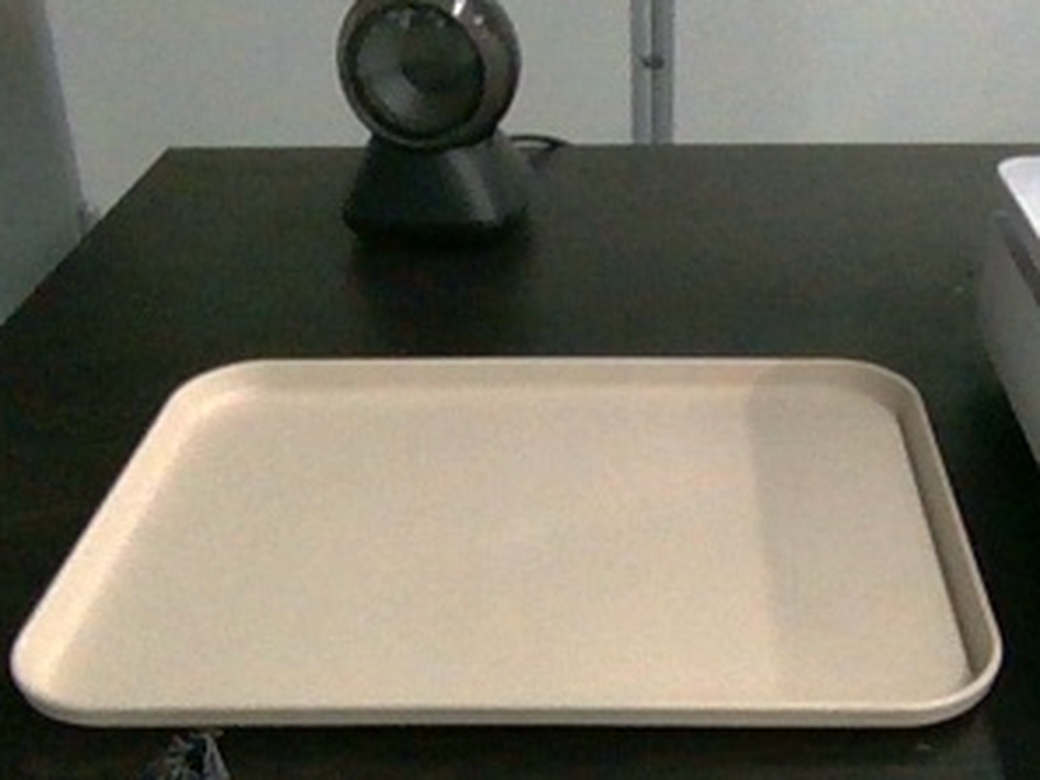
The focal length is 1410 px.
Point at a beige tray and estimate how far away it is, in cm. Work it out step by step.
Position in the image: (516, 547)
Opposite edges: (78, 542), (968, 542)
Size in pixels = 968 - 78 = 890 px
Actual size ≈ 30.1 cm
Distance = focal length × actual size / size in pixels = 1410 × 30.1 / 890 = 47.7 cm
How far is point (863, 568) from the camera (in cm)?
47.8
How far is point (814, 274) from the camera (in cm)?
69.4
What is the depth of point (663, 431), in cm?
55.7
